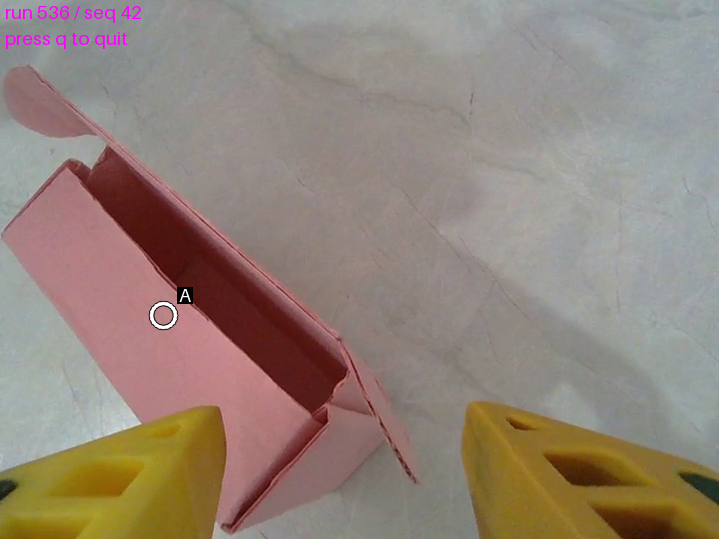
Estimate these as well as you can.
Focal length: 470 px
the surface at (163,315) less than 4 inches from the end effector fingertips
yes
